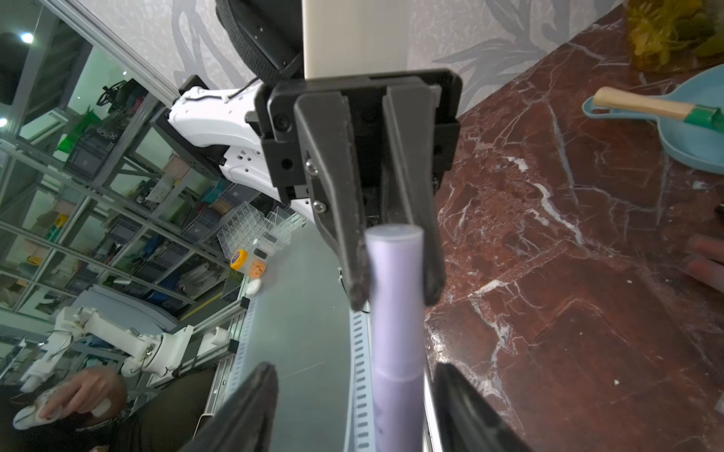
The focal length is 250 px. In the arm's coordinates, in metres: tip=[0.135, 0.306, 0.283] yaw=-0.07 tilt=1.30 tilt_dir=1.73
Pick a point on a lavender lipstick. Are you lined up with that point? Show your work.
Lavender lipstick: pixel (396, 333)
Going straight down, the gripper lands at: (526, 446)
Offset right in the picture ≈ 0.030 m (measured in the arm's xy plane; from this camera angle, the point appears left of the landing spot)
Offset up in the picture ≈ 0.001 m
Picture right, in the arm's axes = (cos(yaw), sin(yaw)) = (cos(-0.07), sin(-0.07)) = (0.998, -0.070)
Picture up, in the arm's axes = (-sin(yaw), cos(yaw)) = (0.070, 0.998)
Move = offset right × picture right + offset up × picture up = 0.030 × (0.998, -0.070) + 0.001 × (0.070, 0.998) = (0.030, -0.001) m
New position = tip + move = (0.135, 0.306) + (0.030, -0.001) = (0.165, 0.305) m
Distance to move = √(0.030² + (-0.001)²) = 0.030 m
Lined up (within 0.02 m)? 0.030 ≥ 0.02, so no
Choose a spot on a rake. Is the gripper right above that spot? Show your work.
Rake: pixel (643, 105)
Going straight down, the gripper lands at: (526, 446)
Offset right in the picture ≈ 0.255 m
Offset up in the picture ≈ 0.283 m
Picture right, in the arm's axes = (cos(yaw), sin(yaw)) = (cos(-0.07), sin(-0.07)) = (0.998, -0.070)
Picture up, in the arm's axes = (-sin(yaw), cos(yaw)) = (0.070, 0.998)
Move = offset right × picture right + offset up × picture up = 0.255 × (0.998, -0.070) + 0.283 × (0.070, 0.998) = (0.274, 0.265) m
New position = tip + move = (0.135, 0.306) + (0.274, 0.265) = (0.409, 0.571) m
Distance to move = √(0.274² + 0.265²) = 0.381 m
Lined up (within 0.02 m)? 0.381 ≥ 0.02, so no
